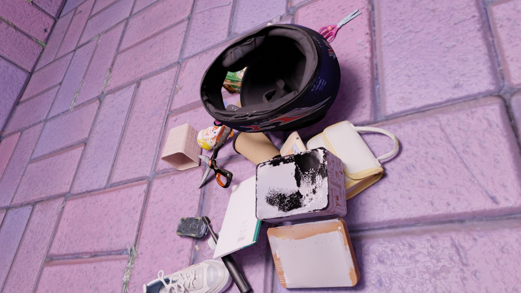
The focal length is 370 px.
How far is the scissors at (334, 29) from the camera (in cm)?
104.4
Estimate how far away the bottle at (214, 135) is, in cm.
109.7
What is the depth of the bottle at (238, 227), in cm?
91.6
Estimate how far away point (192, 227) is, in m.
0.990
